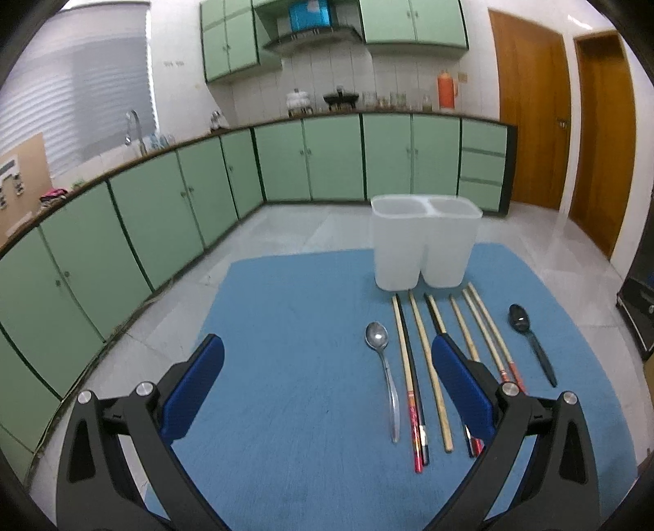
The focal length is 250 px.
Tell me the distance between the surface at (535, 172) and the surface at (186, 302). A rough figure will do. Spell it out. Three hundred thirteen centimetres.
From this vantage point, how far off is the surface at (319, 226)? A rough figure will do. Spell it out. One hundred seventy-nine centimetres.
distance from camera to the surface at (535, 172)? A rough figure will do. Spell it out. One hundred seventy-five centimetres.
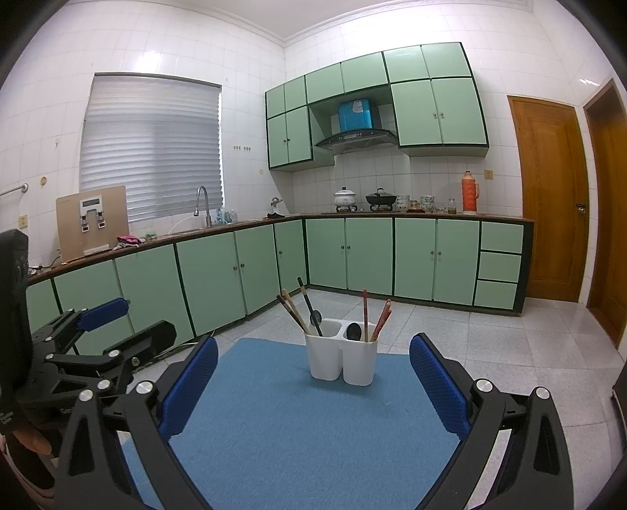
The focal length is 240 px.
Tell me the distance between the surface at (115, 268) and the surface at (443, 168). A rough figure will do. Spell it out. Two hundred eighty-two centimetres.
From this vantage point, how far off is the surface at (142, 225)? A rough figure will do. Spell it out. One hundred fifty-nine centimetres.
distance from camera to the surface at (115, 268)? A rough figure will do. Spell it out. One hundred six centimetres.
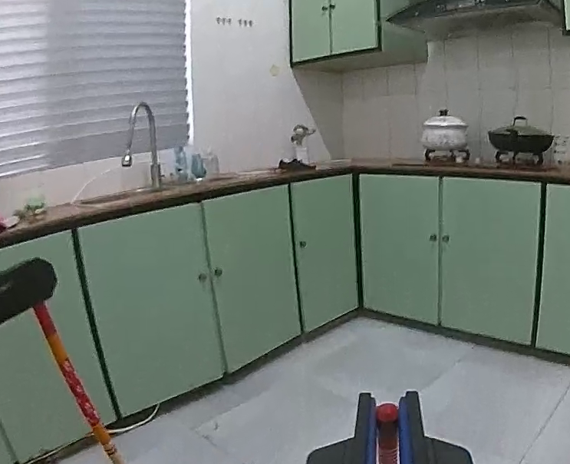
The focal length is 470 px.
Tell me the distance between the surface at (391, 361) and the surface at (241, 220). A rough figure will do. Spell it out. Eighty-seven centimetres.
From this vantage point, how far off is the surface at (116, 262)? A rough figure will do. Spell it out. One hundred fifty-three centimetres.
distance from camera to the surface at (108, 279)? A rough figure will do. Spell it out. One hundred fifty-one centimetres.
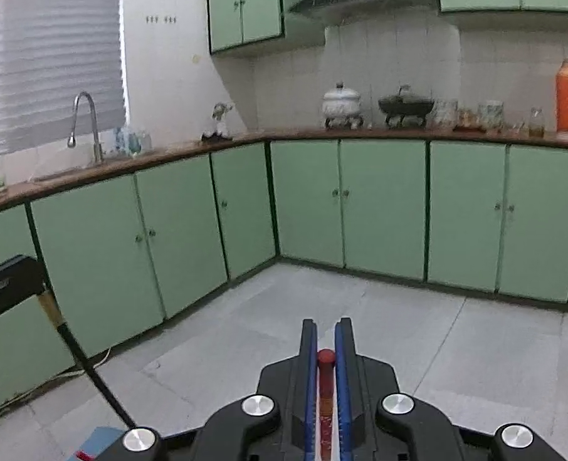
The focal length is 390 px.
Tell me the distance between the surface at (192, 234) and the surface at (232, 50). A rough figure will do. Spell it out. One hundred thirty-two centimetres.
From this vantage point, how far off is the surface at (24, 132)? A rough figure will do. Spell it out. One hundred fifty-six centimetres.
distance from camera to the surface at (192, 234)? A rough figure will do. Spell it out. One hundred eighty-five centimetres.
